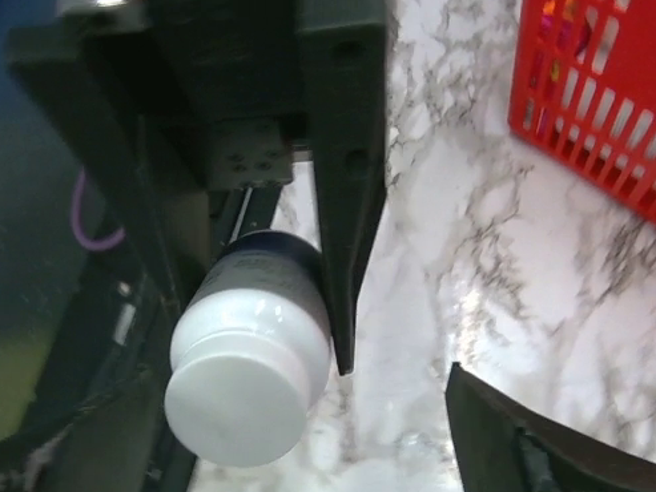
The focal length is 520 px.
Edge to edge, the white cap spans 0.04 meters.
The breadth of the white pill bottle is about 0.05 meters.
